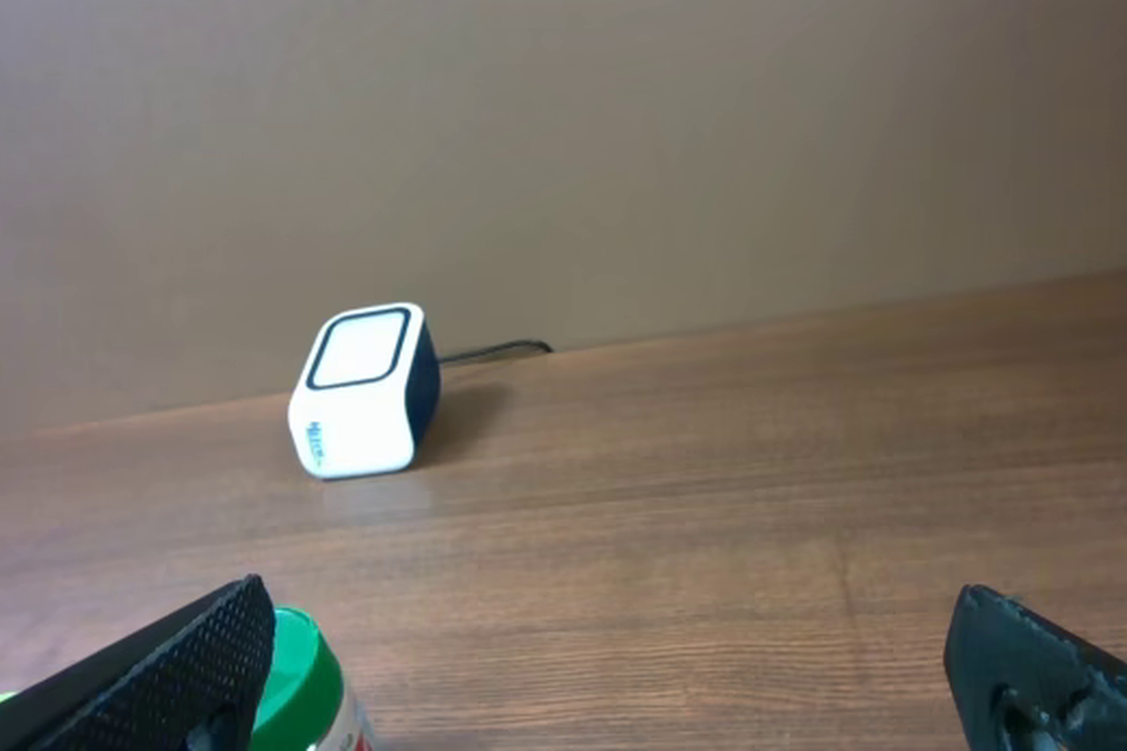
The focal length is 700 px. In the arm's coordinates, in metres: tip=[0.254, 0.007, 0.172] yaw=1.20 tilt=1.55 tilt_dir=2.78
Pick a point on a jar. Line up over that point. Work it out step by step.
Jar: pixel (310, 717)
Spot straight below the gripper: below the picture
Gap right in the picture ~ -0.120 m
Gap up in the picture ~ 0.083 m
Picture right, in the arm's axes = (cos(yaw), sin(yaw)) = (cos(1.20), sin(1.20)) = (0.362, 0.932)
Picture up, in the arm's axes = (-sin(yaw), cos(yaw)) = (-0.932, 0.362)
Move = gap right * picture right + gap up * picture up = -0.120 * (0.362, 0.932) + 0.083 * (-0.932, 0.362) = (-0.121, -0.082) m
New position = tip + move = (0.254, 0.007) + (-0.121, -0.082) = (0.133, -0.075) m
Length of the move = sqrt((-0.121)**2 + (-0.082)**2) = 0.146 m
Lined up before moving (within 0.02 m)? 0.146 >= 0.02, so no
